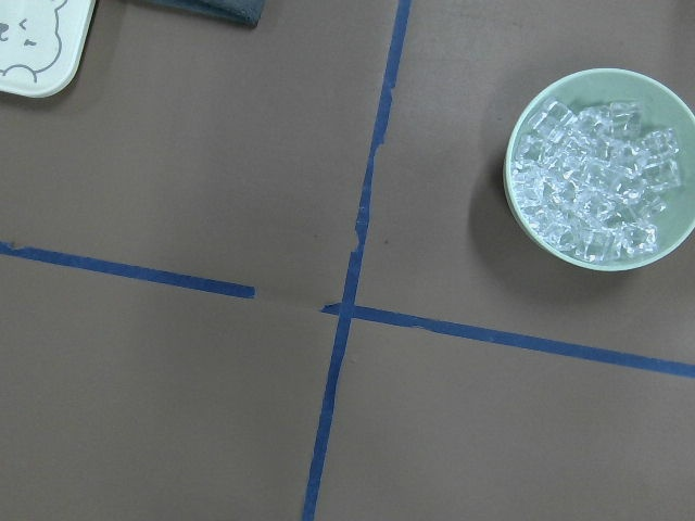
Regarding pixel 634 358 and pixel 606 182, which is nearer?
pixel 606 182

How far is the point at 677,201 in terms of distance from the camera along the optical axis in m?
0.346

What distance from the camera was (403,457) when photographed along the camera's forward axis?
1.250 feet

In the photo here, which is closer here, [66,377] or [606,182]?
[606,182]

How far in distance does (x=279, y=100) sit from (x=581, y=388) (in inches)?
12.68

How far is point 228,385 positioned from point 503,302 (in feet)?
0.723

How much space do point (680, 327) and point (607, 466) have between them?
0.120 meters

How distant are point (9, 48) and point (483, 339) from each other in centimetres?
43.9

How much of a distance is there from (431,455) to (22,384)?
320 mm

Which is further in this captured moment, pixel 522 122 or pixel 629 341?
pixel 629 341

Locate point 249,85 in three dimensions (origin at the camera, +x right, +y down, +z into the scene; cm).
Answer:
(-7.9, -13.7, 39.7)

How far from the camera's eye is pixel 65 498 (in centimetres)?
38.3

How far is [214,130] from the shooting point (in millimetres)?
395

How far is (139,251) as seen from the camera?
391 mm

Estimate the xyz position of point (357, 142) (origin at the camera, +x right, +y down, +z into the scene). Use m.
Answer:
(0.007, -0.091, 0.393)

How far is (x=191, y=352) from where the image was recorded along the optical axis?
0.387 metres

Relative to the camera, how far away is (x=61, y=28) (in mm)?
398

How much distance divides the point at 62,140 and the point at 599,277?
17.04 inches

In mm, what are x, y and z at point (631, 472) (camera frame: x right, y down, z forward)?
(214, 162, 378)

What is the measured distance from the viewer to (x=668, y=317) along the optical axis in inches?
15.10

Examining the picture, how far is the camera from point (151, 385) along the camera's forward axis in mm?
387
